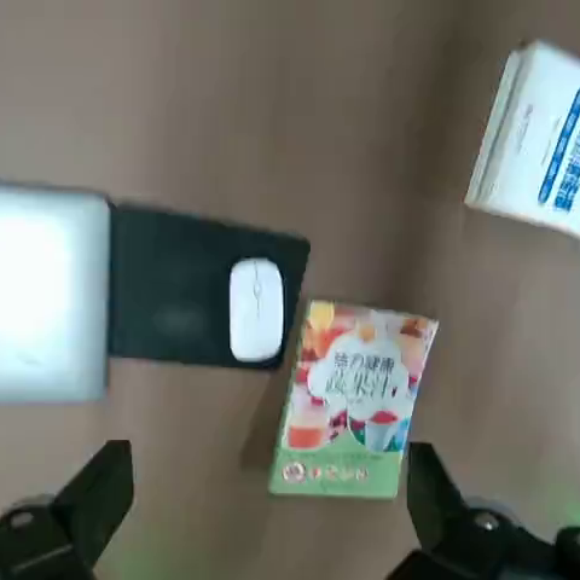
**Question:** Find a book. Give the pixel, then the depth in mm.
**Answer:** [354, 399], 574 millimeters

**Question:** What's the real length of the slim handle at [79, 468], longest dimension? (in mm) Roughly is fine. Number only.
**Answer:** Can't see any slim handle.

